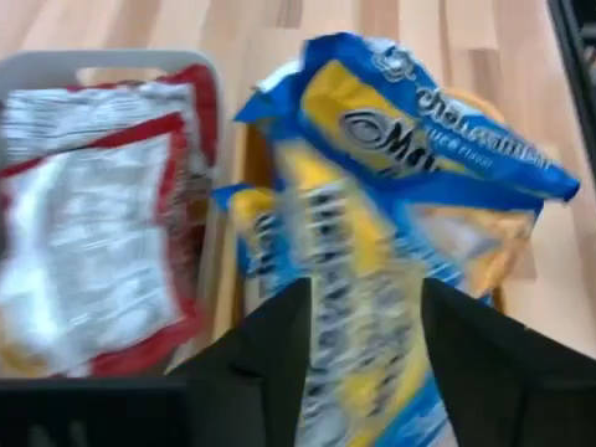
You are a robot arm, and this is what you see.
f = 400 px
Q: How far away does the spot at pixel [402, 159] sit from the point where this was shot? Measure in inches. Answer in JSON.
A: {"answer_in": 5.6}
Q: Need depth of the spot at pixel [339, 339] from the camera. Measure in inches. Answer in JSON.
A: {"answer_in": 4.8}
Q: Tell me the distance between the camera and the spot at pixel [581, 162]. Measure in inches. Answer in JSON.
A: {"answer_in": 10.8}
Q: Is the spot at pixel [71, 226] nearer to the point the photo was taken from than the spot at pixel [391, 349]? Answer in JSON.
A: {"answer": false}
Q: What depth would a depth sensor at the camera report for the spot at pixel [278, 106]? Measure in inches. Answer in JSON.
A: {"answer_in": 6.1}
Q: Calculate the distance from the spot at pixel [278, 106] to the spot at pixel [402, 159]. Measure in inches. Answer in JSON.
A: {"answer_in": 2.0}
